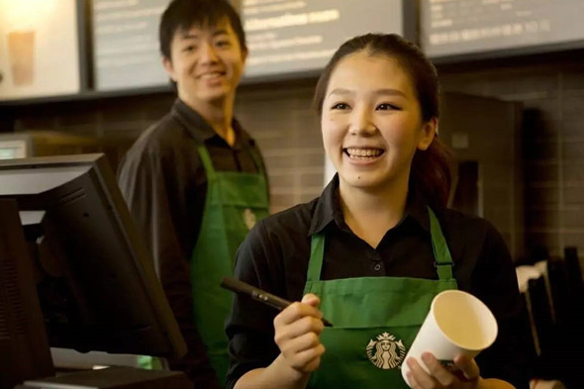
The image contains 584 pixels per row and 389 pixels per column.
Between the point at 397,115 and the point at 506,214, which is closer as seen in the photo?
the point at 397,115

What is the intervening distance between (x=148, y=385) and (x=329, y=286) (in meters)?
0.37

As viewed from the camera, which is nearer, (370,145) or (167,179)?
(370,145)

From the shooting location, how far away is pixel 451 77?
267cm

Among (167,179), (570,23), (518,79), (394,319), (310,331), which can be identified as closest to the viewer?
(310,331)

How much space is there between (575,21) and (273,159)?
1310 mm

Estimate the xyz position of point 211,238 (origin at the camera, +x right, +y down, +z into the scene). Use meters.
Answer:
(-0.19, 0.10, 1.87)

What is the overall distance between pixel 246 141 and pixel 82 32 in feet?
4.16

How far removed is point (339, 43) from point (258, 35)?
1.03 feet

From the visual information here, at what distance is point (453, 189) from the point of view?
2225 mm

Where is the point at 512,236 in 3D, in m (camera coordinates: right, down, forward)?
(0.70, 0.13, 2.49)

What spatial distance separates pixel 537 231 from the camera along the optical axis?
8.40ft

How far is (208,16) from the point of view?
78.7 inches

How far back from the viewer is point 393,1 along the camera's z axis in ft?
8.02

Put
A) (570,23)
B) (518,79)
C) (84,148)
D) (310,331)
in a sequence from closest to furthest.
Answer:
(310,331) → (570,23) → (518,79) → (84,148)

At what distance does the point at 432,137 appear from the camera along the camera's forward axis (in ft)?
4.37

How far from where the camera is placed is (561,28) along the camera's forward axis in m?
2.19

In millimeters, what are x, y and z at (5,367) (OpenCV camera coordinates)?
(-342, 207, 933)

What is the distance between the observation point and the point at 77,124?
3.52 meters

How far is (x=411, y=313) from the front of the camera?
1.18 meters

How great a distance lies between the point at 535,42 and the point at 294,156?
3.65 feet

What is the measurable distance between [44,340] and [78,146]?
2.29 m

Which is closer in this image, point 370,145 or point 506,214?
point 370,145
